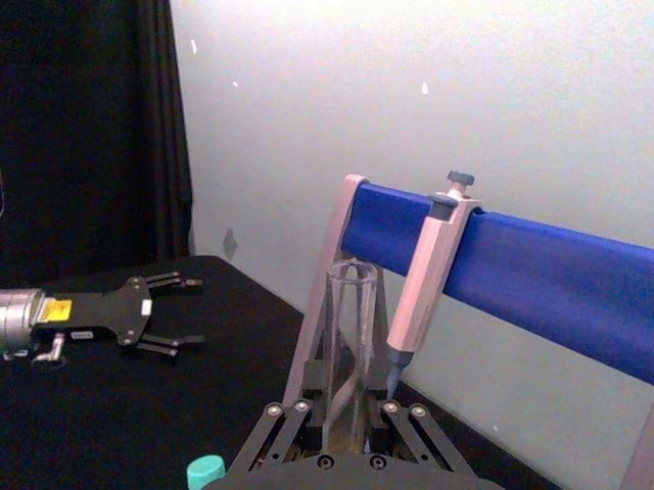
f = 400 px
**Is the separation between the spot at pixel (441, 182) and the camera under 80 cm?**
yep

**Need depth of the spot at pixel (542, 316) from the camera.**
25.1 cm

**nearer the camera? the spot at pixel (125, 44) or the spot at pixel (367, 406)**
the spot at pixel (367, 406)

